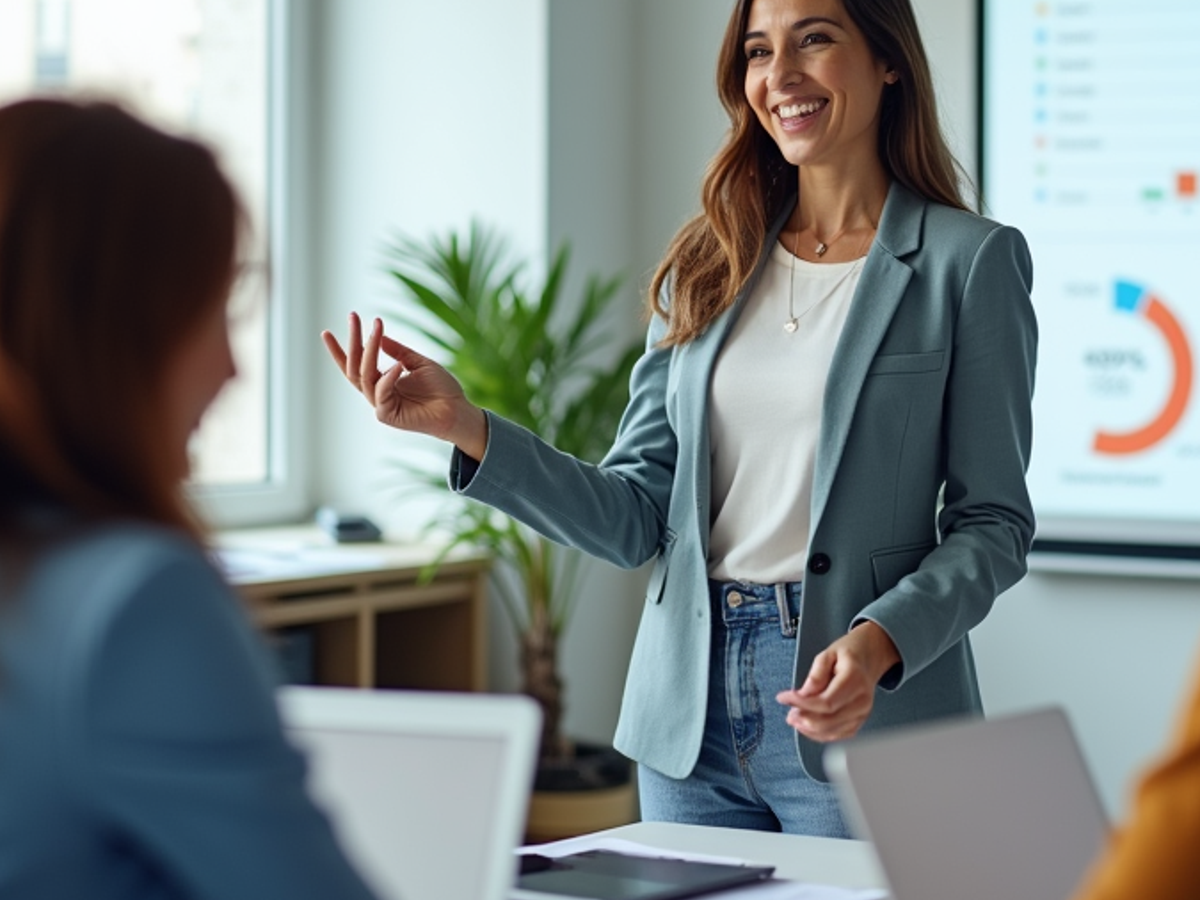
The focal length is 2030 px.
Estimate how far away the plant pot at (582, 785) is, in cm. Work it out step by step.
Opposite edges: (529, 805), (638, 804)
Physical size ≈ 22.7 cm
Size in the image = √((638 - 529)² + (805 - 804)²) = 109 px
Depth = focal length × physical size / size in the image = 2030 × 22.7 / 109 = 422.8 cm
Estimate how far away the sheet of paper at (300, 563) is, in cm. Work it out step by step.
Opposite edges: (220, 565), (384, 565)
Physical size ≈ 34.6 cm
Size in the image = 384 - 220 = 164 px
Depth = focal length × physical size / size in the image = 2030 × 34.6 / 164 = 428.3 cm
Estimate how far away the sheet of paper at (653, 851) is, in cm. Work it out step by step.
Opposite edges: (513, 852), (770, 864)
Physical size ≈ 25.3 cm
Size in the image = √((770 - 513)² + (864 - 852)²) = 257 px
Depth = focal length × physical size / size in the image = 2030 × 25.3 / 257 = 199.8 cm
